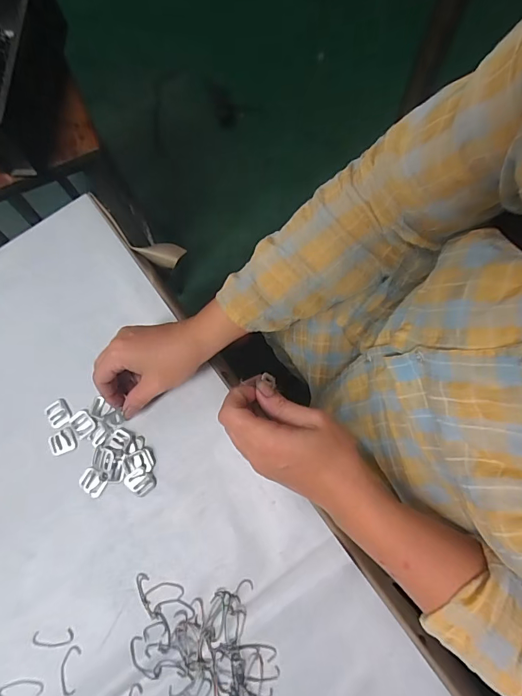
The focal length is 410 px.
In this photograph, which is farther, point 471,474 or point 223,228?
point 223,228

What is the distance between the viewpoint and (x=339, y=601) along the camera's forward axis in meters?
0.380

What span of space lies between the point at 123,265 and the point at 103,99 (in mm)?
1269

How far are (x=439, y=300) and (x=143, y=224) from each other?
3.438 feet

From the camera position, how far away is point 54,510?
41.0cm

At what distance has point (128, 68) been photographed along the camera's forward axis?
1388mm

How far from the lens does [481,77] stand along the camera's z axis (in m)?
0.243

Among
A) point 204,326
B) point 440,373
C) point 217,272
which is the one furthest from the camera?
point 217,272

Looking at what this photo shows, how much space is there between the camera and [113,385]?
386mm

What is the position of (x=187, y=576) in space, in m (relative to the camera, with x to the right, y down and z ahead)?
(-0.070, 0.218, 0.392)

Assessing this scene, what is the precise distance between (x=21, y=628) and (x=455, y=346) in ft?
1.489

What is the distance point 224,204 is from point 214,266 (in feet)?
0.702

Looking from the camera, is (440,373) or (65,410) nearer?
(440,373)

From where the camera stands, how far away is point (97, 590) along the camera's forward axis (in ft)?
1.278

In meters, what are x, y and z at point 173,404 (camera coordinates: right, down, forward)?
(-0.091, 0.059, 0.429)

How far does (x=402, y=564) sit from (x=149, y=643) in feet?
0.809

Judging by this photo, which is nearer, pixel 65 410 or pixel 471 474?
pixel 471 474

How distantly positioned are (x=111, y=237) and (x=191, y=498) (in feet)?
1.001

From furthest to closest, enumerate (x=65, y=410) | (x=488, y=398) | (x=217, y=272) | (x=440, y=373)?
(x=217, y=272), (x=65, y=410), (x=440, y=373), (x=488, y=398)

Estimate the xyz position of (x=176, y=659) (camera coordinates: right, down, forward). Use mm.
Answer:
(-77, 282, 373)

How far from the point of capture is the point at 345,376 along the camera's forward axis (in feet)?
1.499

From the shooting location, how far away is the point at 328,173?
146.1cm

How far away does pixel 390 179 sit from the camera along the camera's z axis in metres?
0.314
